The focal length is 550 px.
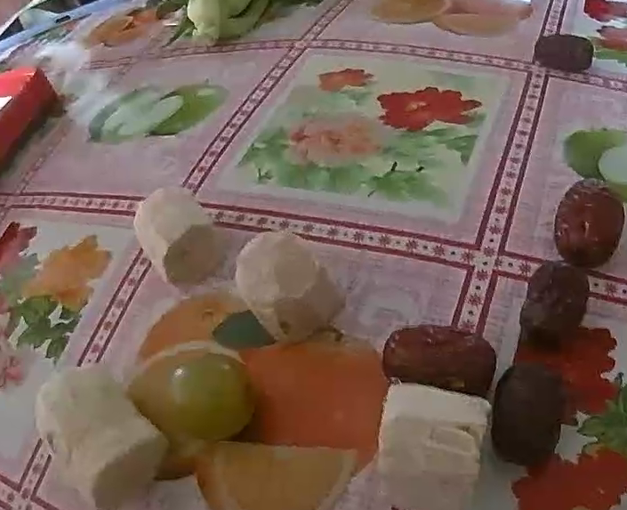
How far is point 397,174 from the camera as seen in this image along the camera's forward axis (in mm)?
199

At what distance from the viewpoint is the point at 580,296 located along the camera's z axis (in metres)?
0.135

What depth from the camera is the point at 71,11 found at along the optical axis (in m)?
0.432

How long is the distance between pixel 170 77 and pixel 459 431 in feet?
0.842

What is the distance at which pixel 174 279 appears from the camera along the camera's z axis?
0.587 ft

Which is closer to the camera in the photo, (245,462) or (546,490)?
(546,490)

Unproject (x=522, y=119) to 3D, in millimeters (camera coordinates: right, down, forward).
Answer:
(82, -58, 208)

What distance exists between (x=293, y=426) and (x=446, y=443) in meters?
0.054

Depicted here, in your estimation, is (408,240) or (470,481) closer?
(470,481)

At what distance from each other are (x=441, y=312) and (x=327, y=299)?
34mm

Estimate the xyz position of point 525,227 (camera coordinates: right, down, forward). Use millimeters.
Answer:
(69, -11, 171)

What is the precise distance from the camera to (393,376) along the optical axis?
5.44 inches

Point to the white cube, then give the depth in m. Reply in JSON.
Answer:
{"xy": [432, 447], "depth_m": 0.106}

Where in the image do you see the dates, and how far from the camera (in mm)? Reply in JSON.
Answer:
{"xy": [527, 411], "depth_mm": 120}

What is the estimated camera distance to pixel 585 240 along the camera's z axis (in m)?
0.147

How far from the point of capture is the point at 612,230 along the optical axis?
0.145 meters

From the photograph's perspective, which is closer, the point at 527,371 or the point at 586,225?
the point at 527,371

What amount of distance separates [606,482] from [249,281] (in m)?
0.110

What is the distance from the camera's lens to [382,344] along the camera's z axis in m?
0.156
